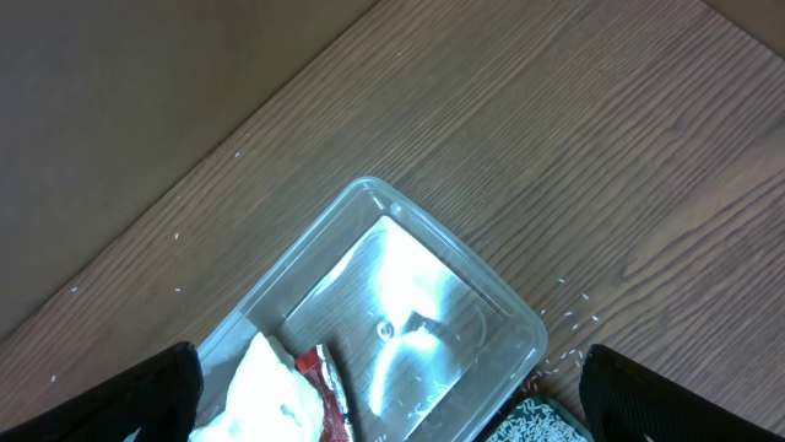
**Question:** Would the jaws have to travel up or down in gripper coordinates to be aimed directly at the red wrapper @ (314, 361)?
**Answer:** down

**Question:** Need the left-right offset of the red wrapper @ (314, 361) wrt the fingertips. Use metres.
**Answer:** 0.069 to the left

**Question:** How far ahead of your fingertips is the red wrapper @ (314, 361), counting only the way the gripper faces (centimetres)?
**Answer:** 20.2

